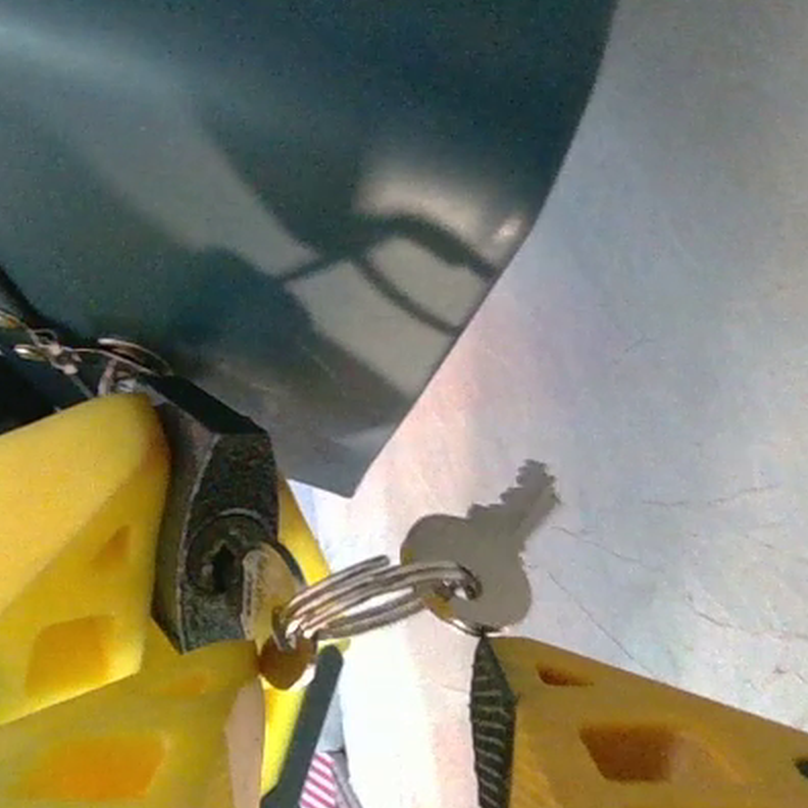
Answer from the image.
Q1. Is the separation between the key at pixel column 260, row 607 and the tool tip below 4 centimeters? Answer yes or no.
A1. Yes.

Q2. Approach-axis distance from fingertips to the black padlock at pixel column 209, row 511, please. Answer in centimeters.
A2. Roughly 1.4 centimeters.

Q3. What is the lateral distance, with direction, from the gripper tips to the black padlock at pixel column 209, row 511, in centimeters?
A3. For the black padlock at pixel column 209, row 511: 2.0 centimeters to the left.

